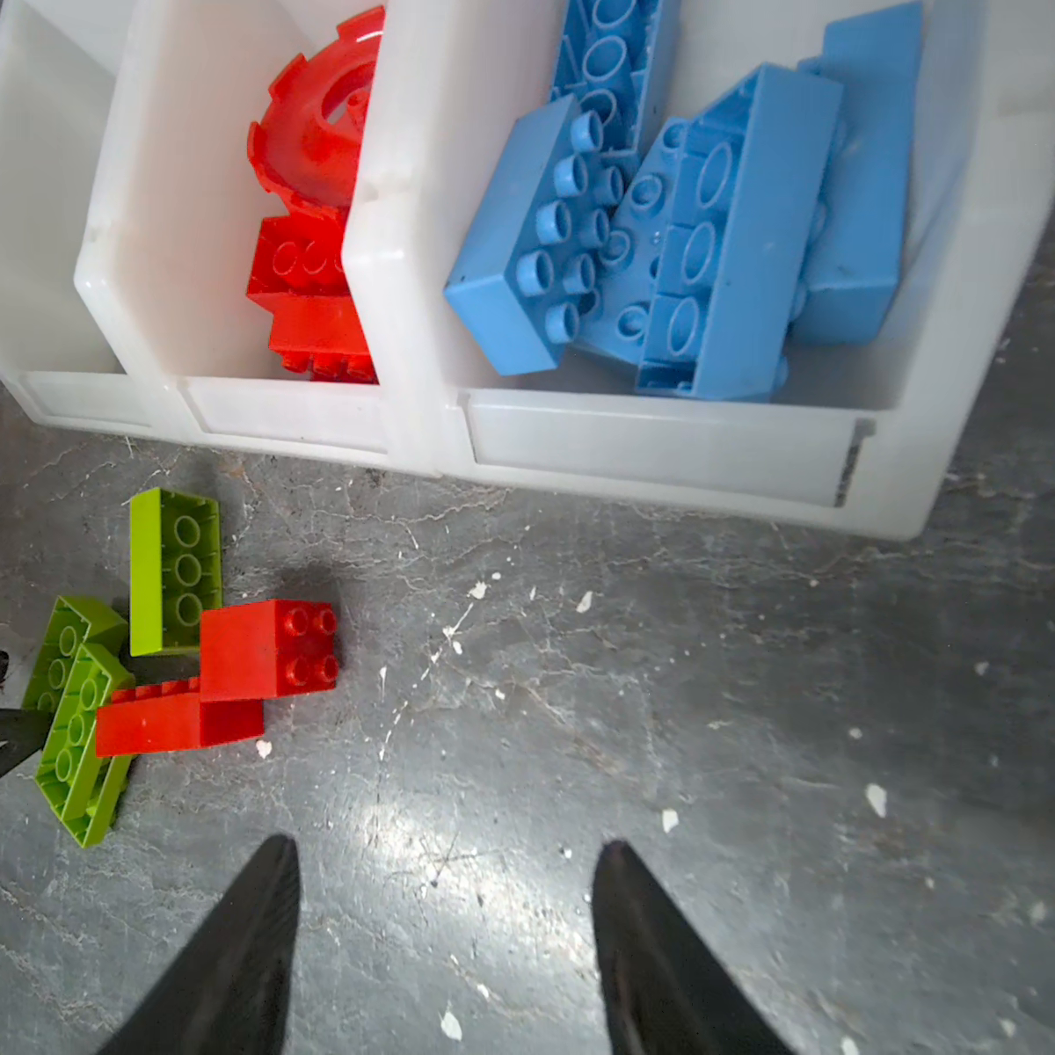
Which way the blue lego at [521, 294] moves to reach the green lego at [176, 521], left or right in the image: left.
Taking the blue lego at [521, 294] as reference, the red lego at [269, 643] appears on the left side in the photo.
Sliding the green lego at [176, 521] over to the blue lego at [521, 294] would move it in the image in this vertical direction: up.
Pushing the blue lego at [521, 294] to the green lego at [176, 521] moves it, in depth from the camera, farther
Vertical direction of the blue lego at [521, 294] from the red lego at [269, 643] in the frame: up
